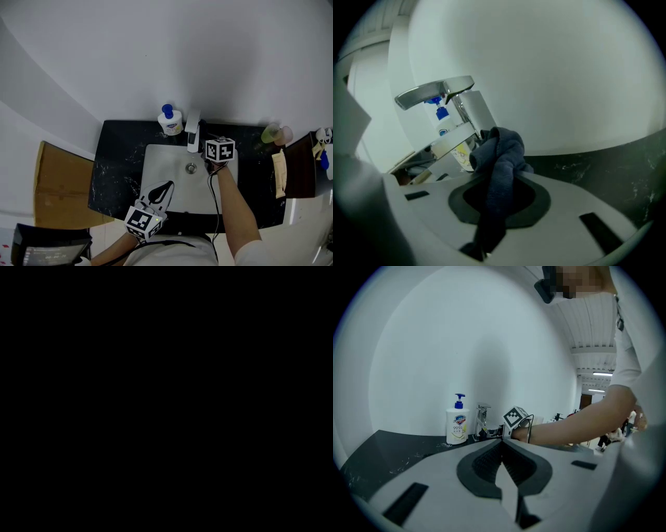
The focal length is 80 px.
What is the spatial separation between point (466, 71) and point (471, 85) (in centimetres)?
10.0

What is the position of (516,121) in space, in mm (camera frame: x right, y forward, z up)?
(32, 151, 19)

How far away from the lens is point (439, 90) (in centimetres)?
7.5

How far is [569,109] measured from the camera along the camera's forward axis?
9.1cm

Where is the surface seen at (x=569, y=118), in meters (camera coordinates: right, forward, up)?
(0.106, 0.098, 0.019)

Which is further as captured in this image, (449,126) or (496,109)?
(496,109)

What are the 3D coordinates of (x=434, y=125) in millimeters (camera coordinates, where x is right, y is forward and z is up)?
(-450, 444, 39)

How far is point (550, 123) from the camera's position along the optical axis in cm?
11.7

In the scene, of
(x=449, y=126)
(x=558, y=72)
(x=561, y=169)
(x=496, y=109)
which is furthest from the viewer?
(x=496, y=109)

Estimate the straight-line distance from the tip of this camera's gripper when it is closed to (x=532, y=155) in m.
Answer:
0.101

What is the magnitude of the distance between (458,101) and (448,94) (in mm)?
14

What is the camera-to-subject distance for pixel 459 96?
82mm

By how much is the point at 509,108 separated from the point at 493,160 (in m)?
0.098

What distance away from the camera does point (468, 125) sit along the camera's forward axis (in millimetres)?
92

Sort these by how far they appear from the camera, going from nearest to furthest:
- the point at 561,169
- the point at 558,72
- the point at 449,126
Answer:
the point at 558,72 → the point at 561,169 → the point at 449,126

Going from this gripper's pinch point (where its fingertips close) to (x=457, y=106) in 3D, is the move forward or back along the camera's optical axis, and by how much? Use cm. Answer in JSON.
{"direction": "back", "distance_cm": 2.5}

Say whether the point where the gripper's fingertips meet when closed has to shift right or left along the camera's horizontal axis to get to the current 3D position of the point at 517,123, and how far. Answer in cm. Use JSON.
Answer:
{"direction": "right", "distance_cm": 4.2}

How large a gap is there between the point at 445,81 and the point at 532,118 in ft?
0.457

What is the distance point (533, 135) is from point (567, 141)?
2.51 inches

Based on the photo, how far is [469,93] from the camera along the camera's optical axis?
0.300 ft

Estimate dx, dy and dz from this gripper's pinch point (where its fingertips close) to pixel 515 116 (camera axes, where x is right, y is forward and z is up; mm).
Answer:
(37, 40, 81)

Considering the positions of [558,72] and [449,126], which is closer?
[558,72]

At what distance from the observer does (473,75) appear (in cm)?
14.4

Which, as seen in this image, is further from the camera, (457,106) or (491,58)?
(491,58)

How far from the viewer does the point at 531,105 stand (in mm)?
121

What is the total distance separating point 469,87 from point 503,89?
0.063 metres

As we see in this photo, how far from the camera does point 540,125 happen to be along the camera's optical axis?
129 mm
